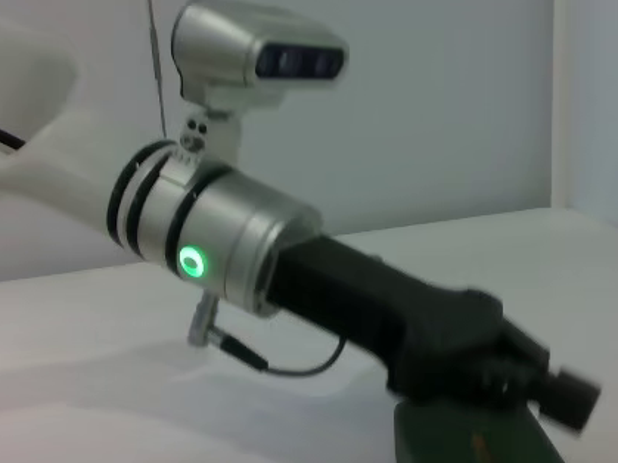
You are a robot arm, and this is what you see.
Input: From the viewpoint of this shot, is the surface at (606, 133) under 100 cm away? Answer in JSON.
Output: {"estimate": true}
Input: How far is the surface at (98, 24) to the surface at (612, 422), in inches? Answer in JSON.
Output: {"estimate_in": 20.5}
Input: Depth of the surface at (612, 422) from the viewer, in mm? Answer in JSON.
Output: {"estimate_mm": 494}
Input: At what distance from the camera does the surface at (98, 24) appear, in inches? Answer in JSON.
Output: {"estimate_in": 30.0}
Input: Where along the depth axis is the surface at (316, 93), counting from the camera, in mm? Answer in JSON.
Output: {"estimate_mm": 838}
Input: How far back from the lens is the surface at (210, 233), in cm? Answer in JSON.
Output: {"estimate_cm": 40.1}
